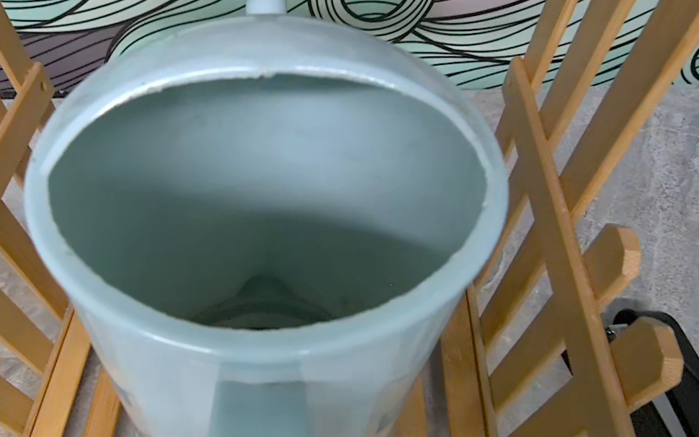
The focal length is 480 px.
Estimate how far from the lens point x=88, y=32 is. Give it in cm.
It's about 45 cm away.
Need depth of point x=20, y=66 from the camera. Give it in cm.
The camera is 25 cm from point x=20, y=66.
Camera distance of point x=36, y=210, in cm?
9 cm or so.
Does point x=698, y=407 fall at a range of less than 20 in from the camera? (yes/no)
yes
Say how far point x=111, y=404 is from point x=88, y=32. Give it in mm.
Around 349 mm, point to point.
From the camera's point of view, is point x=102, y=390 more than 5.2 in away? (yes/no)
yes
